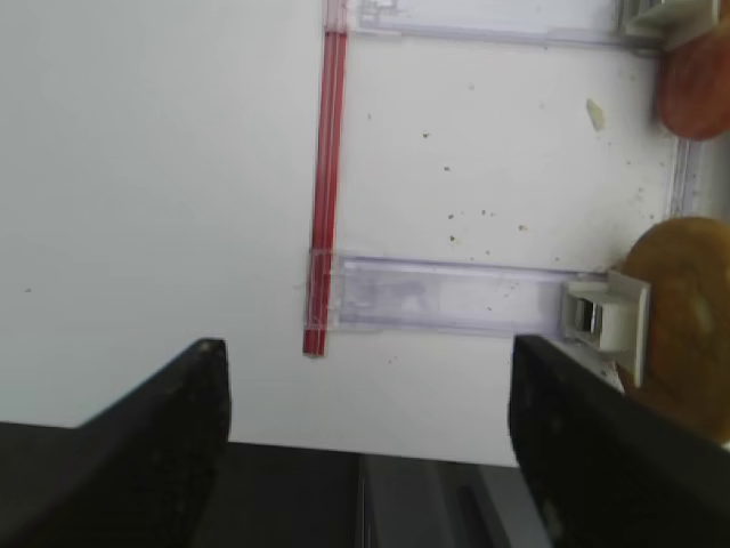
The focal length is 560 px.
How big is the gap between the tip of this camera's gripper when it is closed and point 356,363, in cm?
15.6

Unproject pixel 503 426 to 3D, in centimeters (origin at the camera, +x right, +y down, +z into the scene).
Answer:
(6.7, 8.8, 27.6)

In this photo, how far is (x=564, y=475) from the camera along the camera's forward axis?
3.76 inches

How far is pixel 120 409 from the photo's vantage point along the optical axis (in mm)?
87

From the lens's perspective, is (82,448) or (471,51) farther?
(471,51)

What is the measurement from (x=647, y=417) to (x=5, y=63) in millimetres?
298

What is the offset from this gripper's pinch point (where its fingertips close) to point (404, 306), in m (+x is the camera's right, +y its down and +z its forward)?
(0.017, 0.000, 0.150)

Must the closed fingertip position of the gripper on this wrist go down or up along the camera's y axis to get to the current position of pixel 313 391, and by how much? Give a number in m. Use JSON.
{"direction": "down", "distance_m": 0.043}

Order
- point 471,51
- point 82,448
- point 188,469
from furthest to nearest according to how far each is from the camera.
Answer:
point 471,51
point 188,469
point 82,448

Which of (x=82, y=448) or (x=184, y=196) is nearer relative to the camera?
(x=82, y=448)

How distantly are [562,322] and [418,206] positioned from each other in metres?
0.088

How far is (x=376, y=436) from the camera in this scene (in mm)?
277

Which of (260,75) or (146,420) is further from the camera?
(260,75)

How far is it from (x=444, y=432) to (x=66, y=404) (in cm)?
18.7

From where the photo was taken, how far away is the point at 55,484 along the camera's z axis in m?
0.066

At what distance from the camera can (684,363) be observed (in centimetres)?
20.1

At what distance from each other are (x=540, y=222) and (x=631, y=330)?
0.067 metres

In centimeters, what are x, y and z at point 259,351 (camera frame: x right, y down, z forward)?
(-5.2, 5.1, 27.4)

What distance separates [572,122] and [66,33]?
23.8 centimetres

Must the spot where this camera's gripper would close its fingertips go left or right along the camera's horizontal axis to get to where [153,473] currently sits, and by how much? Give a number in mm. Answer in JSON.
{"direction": "left", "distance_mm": 33}

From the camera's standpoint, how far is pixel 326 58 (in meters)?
0.260

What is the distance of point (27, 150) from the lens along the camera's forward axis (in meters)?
0.267

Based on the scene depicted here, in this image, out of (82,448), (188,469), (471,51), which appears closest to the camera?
(82,448)

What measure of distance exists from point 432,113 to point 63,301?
200 millimetres

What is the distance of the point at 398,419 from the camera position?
27.7 centimetres

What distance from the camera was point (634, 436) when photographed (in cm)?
7.7

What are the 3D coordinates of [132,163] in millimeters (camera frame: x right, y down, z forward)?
(-111, -40, 267)
